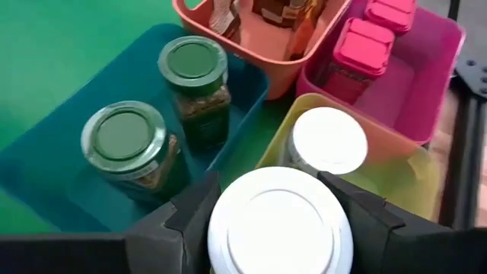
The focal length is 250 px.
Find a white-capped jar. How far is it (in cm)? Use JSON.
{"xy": [281, 224], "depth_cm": 8.1}
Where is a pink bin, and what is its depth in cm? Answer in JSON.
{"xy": [426, 90], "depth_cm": 27.0}
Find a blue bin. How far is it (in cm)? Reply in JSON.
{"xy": [68, 144], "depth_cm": 21.4}
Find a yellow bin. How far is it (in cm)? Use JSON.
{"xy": [396, 171], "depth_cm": 23.5}
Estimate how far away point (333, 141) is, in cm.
16.0
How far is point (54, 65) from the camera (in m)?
0.30
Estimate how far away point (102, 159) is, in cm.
13.8
